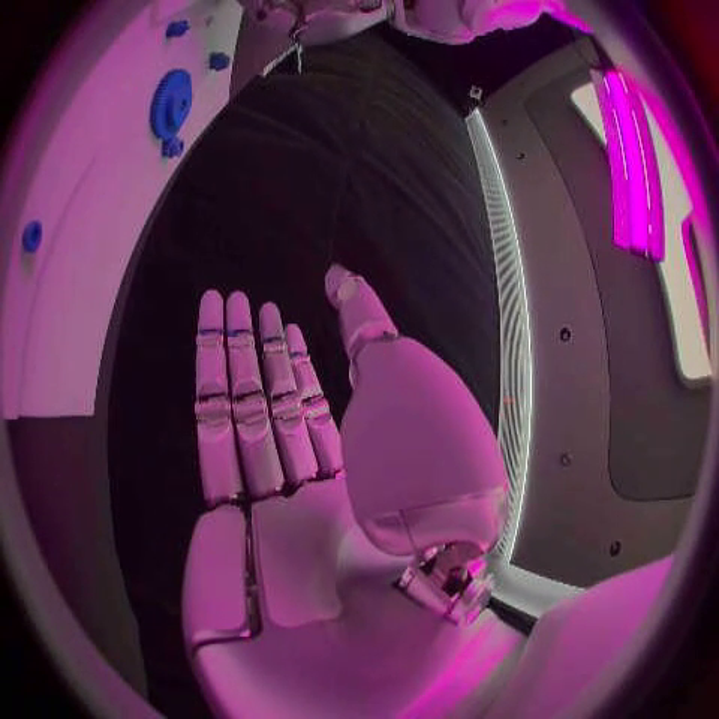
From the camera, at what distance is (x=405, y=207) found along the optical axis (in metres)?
0.82

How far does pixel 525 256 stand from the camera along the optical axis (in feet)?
3.76

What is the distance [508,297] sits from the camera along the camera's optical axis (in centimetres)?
117.2

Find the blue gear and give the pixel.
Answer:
[171,107]

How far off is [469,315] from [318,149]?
0.96m

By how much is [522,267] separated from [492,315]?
51.5 centimetres

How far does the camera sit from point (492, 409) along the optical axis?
40.02 inches

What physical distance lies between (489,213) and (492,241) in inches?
10.78

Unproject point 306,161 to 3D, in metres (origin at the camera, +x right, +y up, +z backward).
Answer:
(-0.177, 0.580, -0.590)

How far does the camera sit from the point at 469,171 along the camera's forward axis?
130.9cm

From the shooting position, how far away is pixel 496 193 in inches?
51.35

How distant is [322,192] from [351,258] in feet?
0.74

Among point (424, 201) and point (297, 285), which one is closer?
point (297, 285)

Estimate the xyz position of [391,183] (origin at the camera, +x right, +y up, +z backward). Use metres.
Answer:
(0.172, 0.654, -0.795)

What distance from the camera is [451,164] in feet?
3.77

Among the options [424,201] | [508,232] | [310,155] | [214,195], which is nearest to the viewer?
[214,195]

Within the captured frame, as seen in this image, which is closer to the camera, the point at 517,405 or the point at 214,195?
the point at 214,195

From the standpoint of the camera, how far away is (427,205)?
0.91 meters
